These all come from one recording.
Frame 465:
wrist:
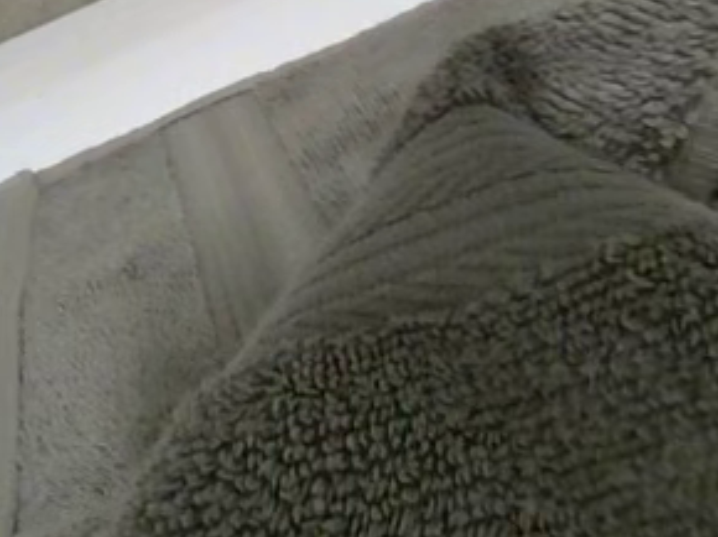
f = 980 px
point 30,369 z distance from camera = 257 mm
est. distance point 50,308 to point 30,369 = 27 mm
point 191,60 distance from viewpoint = 450 mm
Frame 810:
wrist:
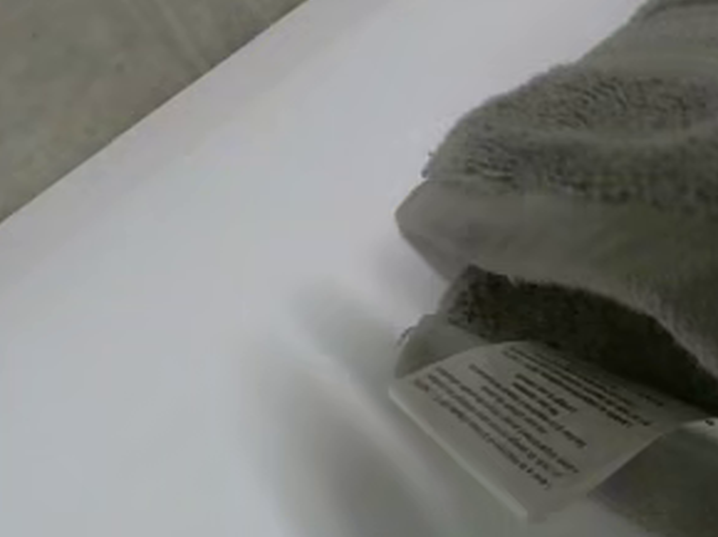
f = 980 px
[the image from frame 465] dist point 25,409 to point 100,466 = 39 mm
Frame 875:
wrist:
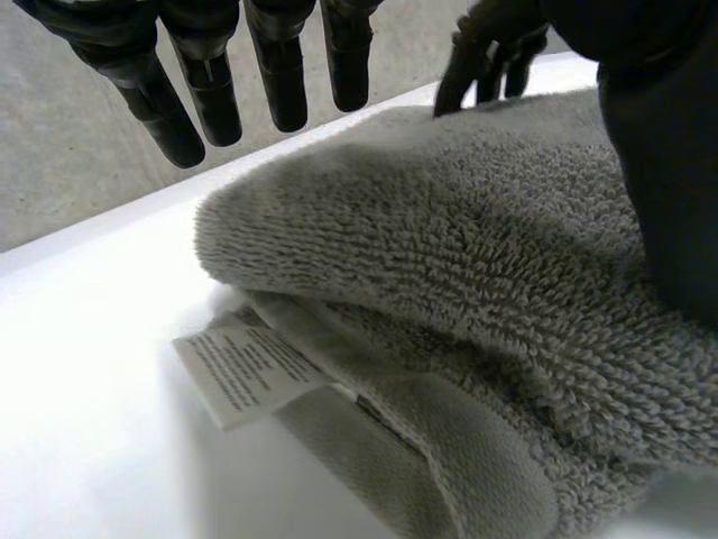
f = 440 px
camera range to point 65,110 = 542 mm
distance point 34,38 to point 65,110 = 79 mm
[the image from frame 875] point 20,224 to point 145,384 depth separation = 298 mm
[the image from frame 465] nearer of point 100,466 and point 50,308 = point 100,466
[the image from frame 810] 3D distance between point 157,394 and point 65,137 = 382 mm
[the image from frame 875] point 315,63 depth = 703 mm
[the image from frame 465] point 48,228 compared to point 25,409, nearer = point 25,409
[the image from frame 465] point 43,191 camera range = 351 mm
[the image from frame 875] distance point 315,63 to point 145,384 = 608 mm
